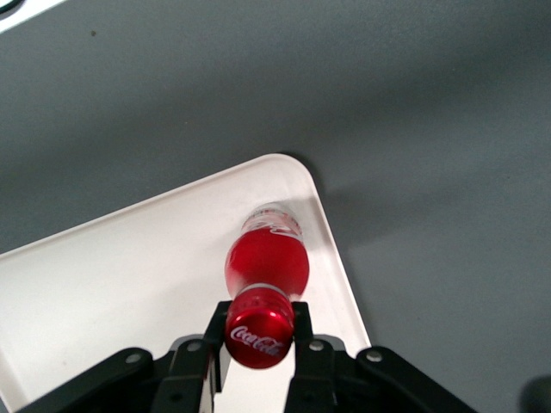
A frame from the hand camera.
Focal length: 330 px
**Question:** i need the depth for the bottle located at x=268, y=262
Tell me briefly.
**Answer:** Seen from the camera, the bottle located at x=268, y=262 lies at a depth of 0.17 metres.

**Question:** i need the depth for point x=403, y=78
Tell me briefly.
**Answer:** Seen from the camera, point x=403, y=78 lies at a depth of 0.28 metres.

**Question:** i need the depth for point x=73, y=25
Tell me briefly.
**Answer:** Seen from the camera, point x=73, y=25 lies at a depth of 0.28 metres.

